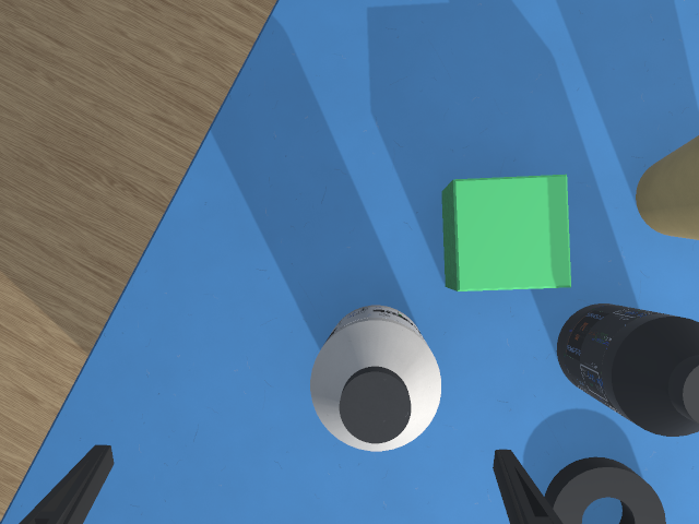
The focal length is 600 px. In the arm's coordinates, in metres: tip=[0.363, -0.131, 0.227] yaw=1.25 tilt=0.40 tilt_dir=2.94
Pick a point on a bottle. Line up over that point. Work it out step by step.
Bottle: pixel (376, 380)
Spot straight below the gripper: (338, 363)
Offset right in the picture ≈ 0.017 m
Offset up in the picture ≈ -0.002 m
Picture right, in the arm's axes = (cos(yaw), sin(yaw)) = (cos(1.25), sin(1.25)) = (0.315, 0.949)
Picture up, in the arm's axes = (-sin(yaw), cos(yaw)) = (-0.949, 0.315)
Move = offset right × picture right + offset up × picture up = 0.017 × (0.315, 0.949) + (-0.002) × (-0.949, 0.315) = (0.007, 0.016) m
New position = tip + move = (0.363, -0.131) + (0.007, 0.016) = (0.370, -0.115) m
Length of the move = √(0.007² + 0.016²) = 0.017 m
Lined up before moving (within 0.02 m)? 0.017 < 0.02, so yes
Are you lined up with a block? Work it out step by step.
Block: pixel (506, 233)
Spot straight below the gripper: (338, 363)
Offset right in the picture ≈ 0.087 m
Offset up in the picture ≈ 0.064 m
Picture right, in the arm's axes = (cos(yaw), sin(yaw)) = (cos(1.25), sin(1.25)) = (0.315, 0.949)
Picture up, in the arm's axes = (-sin(yaw), cos(yaw)) = (-0.949, 0.315)
Move = offset right × picture right + offset up × picture up = 0.087 × (0.315, 0.949) + 0.064 × (-0.949, 0.315) = (-0.033, 0.103) m
New position = tip + move = (0.363, -0.131) + (-0.033, 0.103) = (0.330, -0.028) m
Length of the move = √((-0.033)² + 0.103²) = 0.108 m
Lined up (within 0.02 m)? 0.108 ≥ 0.02, so no
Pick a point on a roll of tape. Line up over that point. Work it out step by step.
Roll of tape: pixel (603, 483)
Spot straight below the gripper: (338, 363)
Offset right in the picture ≈ 0.157 m
Offset up in the picture ≈ -0.087 m
Picture right, in the arm's axes = (cos(yaw), sin(yaw)) = (cos(1.25), sin(1.25)) = (0.315, 0.949)
Picture up, in the arm's axes = (-sin(yaw), cos(yaw)) = (-0.949, 0.315)
Move = offset right × picture right + offset up × picture up = 0.157 × (0.315, 0.949) + (-0.087) × (-0.949, 0.315) = (0.132, 0.122) m
New position = tip + move = (0.363, -0.131) + (0.132, 0.122) = (0.495, -0.009) m
Length of the move = √(0.132² + 0.122²) = 0.180 m
Lined up before moving (within 0.02 m)? 0.180 ≥ 0.02, so no
